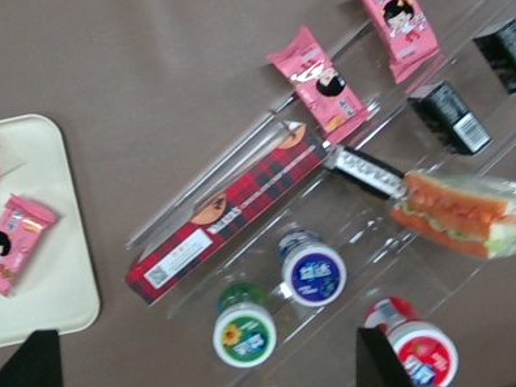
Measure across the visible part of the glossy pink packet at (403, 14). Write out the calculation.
Actual size ≈ 5.2 cm
Edges: (376, 28), (419, 6)
Size in pixels = sqrt((419 - 376)^2 + (28 - 6)^2) = 48 px
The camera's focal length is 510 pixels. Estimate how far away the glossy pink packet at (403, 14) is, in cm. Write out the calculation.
Distance from the camera = focal length * actual size / size in pixels = 510 * 5.2 / 48 = 55.2 cm
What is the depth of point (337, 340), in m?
0.617
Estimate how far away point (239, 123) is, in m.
0.606
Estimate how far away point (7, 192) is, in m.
0.601
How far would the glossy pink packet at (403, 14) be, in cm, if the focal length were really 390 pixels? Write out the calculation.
Distance from the camera = focal length * actual size / size in pixels = 390 * 5.2 / 48 = 42.2 cm
